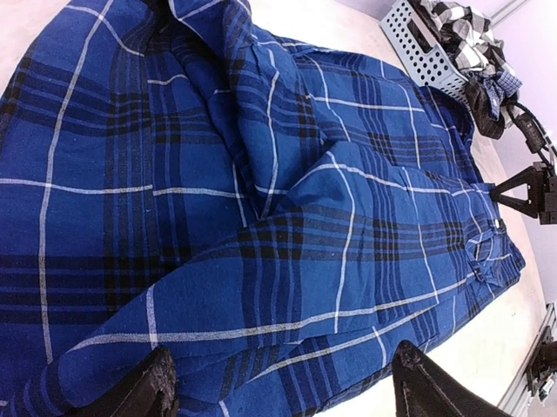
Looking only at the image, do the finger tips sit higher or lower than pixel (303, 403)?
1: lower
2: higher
2: higher
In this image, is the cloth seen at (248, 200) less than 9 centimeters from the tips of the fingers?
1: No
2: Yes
1: No
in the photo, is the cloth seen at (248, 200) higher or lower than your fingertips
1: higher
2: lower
1: higher
